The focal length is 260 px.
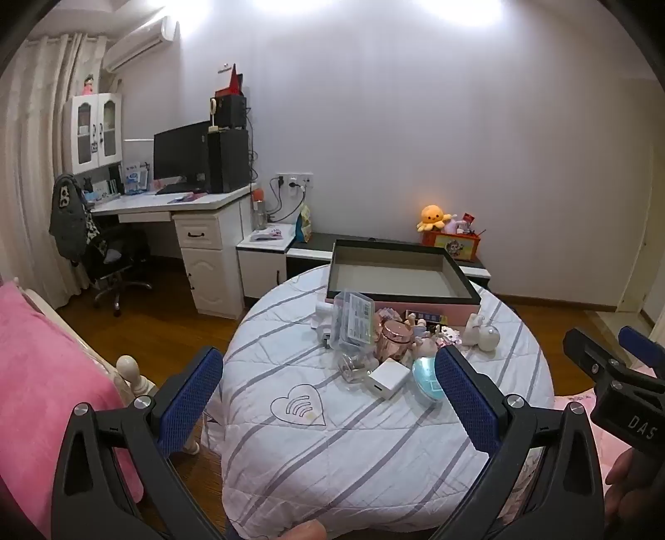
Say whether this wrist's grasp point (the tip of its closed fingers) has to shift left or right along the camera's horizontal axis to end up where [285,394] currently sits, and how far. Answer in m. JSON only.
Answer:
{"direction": "left", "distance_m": 0.052}

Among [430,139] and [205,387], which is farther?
[430,139]

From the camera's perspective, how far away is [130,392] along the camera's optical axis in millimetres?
470

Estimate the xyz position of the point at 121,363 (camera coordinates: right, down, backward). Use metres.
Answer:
(-0.519, 0.228, -0.465)

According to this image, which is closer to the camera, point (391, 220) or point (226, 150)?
point (226, 150)

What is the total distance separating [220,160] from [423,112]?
121.2 cm

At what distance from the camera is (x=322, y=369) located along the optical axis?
0.340 metres

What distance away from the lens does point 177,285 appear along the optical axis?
5.873ft

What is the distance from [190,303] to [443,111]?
2.079m

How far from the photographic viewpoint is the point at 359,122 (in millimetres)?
1339

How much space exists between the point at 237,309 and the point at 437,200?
4.707ft

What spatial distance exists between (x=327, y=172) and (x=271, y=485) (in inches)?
61.84

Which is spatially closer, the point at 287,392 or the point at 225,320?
the point at 287,392

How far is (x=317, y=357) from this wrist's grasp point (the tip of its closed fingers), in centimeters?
24.6

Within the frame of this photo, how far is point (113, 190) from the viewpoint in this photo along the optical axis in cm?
168.5

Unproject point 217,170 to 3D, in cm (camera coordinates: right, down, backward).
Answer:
(-60.9, -57.1, -125.7)

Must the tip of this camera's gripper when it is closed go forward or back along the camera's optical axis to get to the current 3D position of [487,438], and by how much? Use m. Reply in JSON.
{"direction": "back", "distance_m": 0.075}

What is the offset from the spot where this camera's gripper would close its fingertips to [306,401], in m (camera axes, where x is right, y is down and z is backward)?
(-0.024, 0.124, -0.161)

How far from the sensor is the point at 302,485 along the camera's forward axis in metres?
0.195

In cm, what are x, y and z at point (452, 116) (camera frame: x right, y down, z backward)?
(77.3, -96.2, -121.1)

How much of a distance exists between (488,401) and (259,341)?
0.362m

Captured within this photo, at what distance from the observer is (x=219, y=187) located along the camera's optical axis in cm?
130.5

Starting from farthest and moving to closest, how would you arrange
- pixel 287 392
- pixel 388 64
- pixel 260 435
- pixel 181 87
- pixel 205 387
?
pixel 181 87 > pixel 388 64 > pixel 287 392 > pixel 260 435 > pixel 205 387

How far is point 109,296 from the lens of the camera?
5.041 ft

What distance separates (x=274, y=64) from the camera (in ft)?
3.964

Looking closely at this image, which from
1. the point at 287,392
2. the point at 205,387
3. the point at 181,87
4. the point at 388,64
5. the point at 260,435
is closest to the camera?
the point at 205,387

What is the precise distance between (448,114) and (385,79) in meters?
0.434
